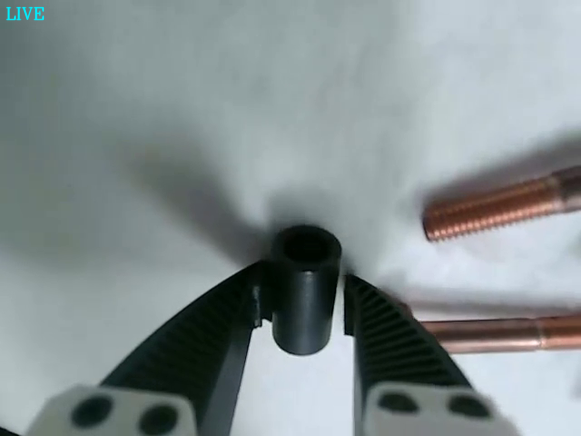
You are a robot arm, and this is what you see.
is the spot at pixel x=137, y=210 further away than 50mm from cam Yep.
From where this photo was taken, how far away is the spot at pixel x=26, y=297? About 127mm.
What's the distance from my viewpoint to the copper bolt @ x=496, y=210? About 88mm.
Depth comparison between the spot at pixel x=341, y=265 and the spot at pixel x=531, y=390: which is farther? The spot at pixel x=531, y=390.
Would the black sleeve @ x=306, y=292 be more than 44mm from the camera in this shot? Yep.
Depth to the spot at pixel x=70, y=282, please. About 121mm.
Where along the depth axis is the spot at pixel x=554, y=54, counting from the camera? About 76mm.
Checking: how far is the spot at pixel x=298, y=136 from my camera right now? About 88mm.
